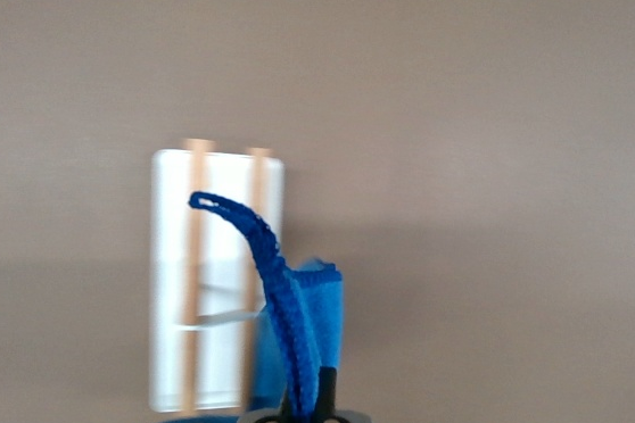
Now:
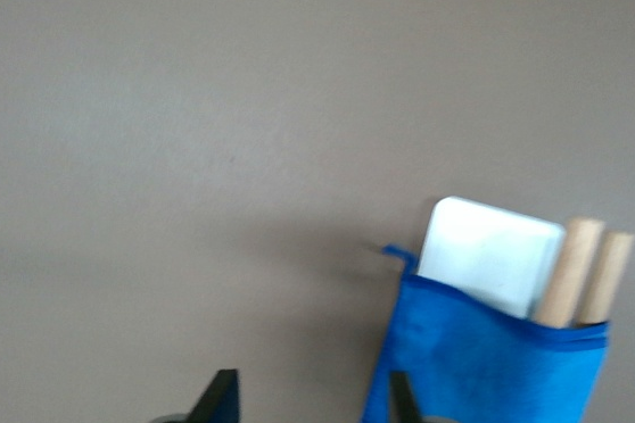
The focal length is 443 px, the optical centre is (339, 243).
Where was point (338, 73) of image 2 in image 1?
[34, 51]
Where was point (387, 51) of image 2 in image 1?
[78, 26]
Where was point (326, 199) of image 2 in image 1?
[54, 169]
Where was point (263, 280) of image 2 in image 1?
[11, 253]
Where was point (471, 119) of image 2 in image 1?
[175, 77]
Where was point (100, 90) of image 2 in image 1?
out of view
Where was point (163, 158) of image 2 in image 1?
out of view
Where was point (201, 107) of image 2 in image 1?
out of view
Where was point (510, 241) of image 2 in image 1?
[234, 176]
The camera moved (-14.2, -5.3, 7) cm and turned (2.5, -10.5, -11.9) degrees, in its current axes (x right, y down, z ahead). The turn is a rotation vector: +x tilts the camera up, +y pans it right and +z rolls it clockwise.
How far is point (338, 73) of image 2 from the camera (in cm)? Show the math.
Match in image 1: (34, 51)
Lens distortion: small
With the camera's turn undone = (34, 51) rotated by (-2.5, 10.5, 11.9) degrees = (183, 45)
Disparity in x = 183 - 338 = -155 px
Pixels from centre = 183 - 339 = -156 px
Depth = (focal length * move right - pixels from centre * move ahead) / disparity = (443 * (-14.2) - (-156) * 7) / (-155) = (-6290.6 - (-1092)) / (-155) = -5198.6 / (-155) = 33.5 cm
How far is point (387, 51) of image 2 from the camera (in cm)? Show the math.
Match in image 1: (78, 26)
Lens distortion: small
With the camera's turn undone = (78, 26) rotated by (-2.5, 10.5, 11.9) degrees = (223, 28)
Disparity in x = 223 - 387 = -164 px
Pixels from centre = 223 - 339 = -116 px
Depth = (focal length * move right - pixels from centre * move ahead) / disparity = (443 * (-14.2) - (-116) * 7) / (-164) = (-6290.6 - (-812)) / (-164) = -5478.6 / (-164) = 33.4 cm
